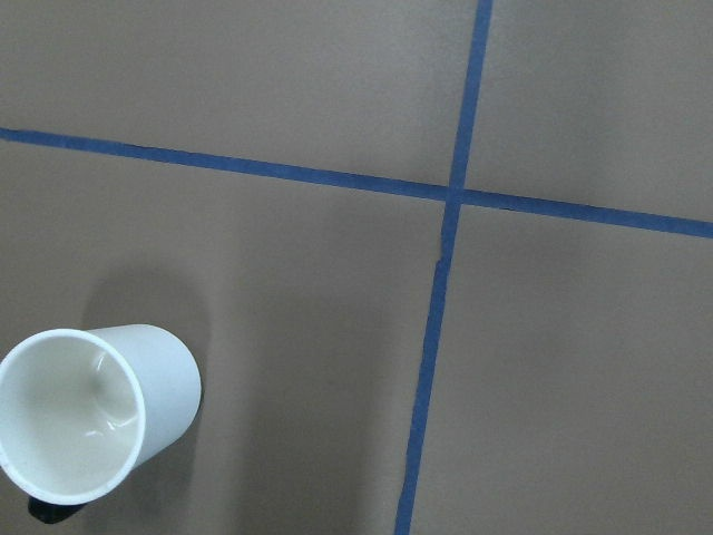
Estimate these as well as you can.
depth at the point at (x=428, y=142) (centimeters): 34.8
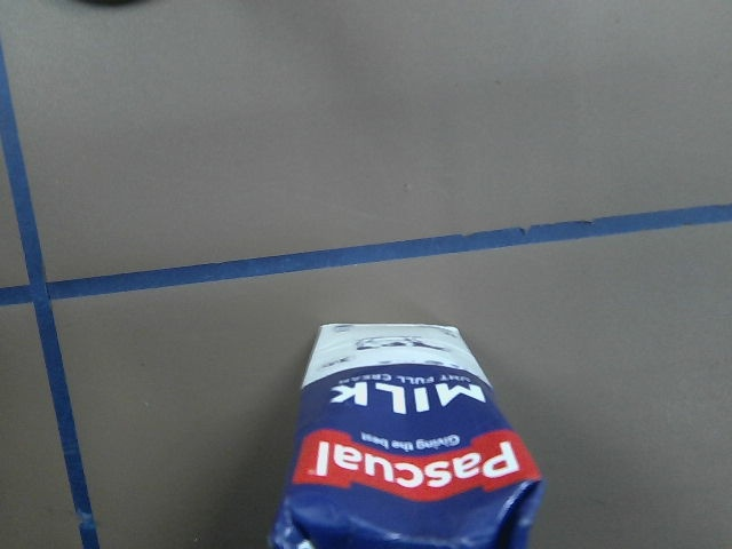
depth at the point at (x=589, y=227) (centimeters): 28.3
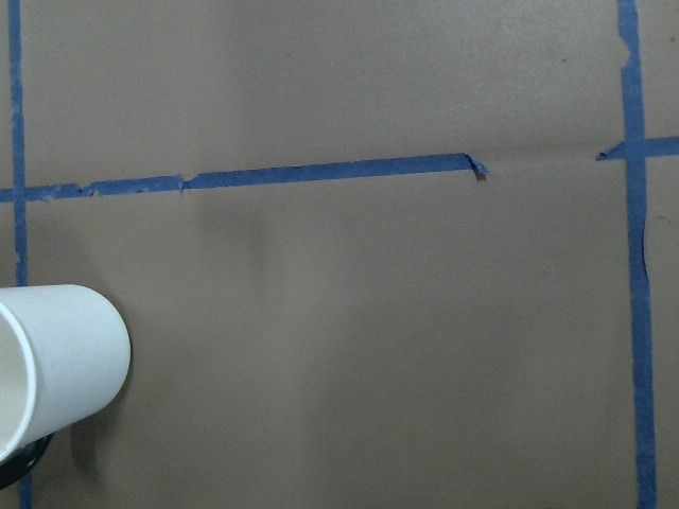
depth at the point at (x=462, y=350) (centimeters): 28.2
